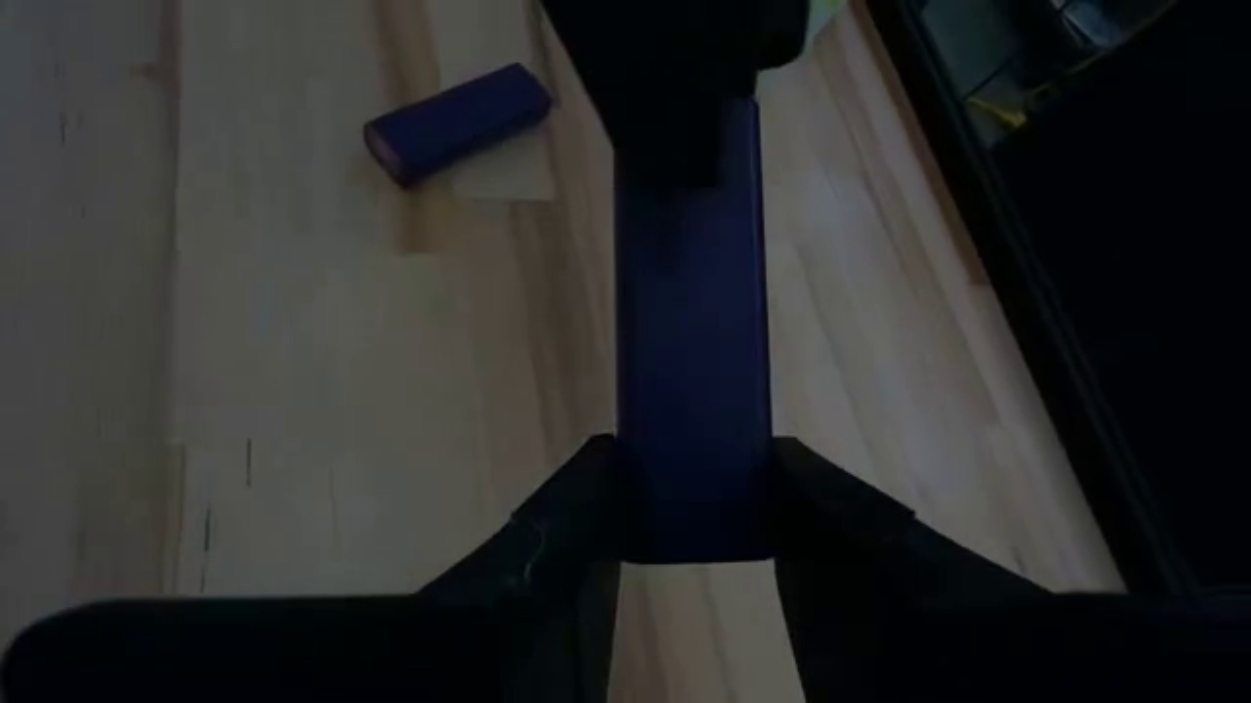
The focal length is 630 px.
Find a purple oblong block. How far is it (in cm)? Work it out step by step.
Location: (692, 305)
Edges: (692, 191), (696, 562)
Size in pixels = √((696 − 692)² + (562 − 191)²) = 371 px
Physical size ≈ 5.8 cm
Distance = focal length × physical size ÷ size in pixels = 630 × 5.8 ÷ 371 = 9.8 cm
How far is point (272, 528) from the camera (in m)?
0.18
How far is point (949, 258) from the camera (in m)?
0.35
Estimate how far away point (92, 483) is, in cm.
17.2
